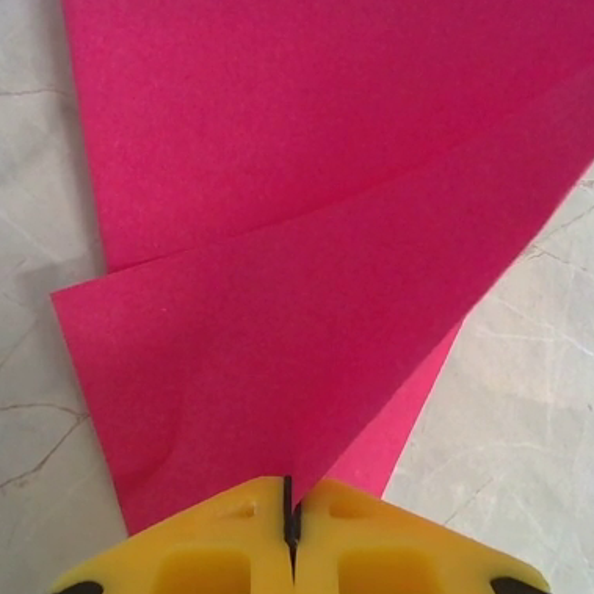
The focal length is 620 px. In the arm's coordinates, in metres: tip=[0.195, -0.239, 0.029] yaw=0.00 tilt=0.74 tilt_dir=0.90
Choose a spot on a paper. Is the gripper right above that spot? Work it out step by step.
Paper: at (314, 185)
Where the gripper would land: (251, 494)
Offset right in the picture ≈ 0.011 m
Offset up in the picture ≈ 0.054 m
Picture right, in the arm's axes = (cos(yaw), sin(yaw)) = (cos(0.00), sin(0.00)) = (1.000, 0.000)
Picture up, in the arm's axes = (-sin(yaw), cos(yaw)) = (0.000, 1.000)
Move = offset right × picture right + offset up × picture up = 0.011 × (1.000, 0.000) + 0.054 × (0.000, 1.000) = (0.011, 0.054) m
New position = tip + move = (0.195, -0.239) + (0.011, 0.054) = (0.206, -0.185) m
Distance to move = √(0.011² + 0.054²) = 0.055 m
Lined up (within 0.02 m)? 0.055 ≥ 0.02, so no
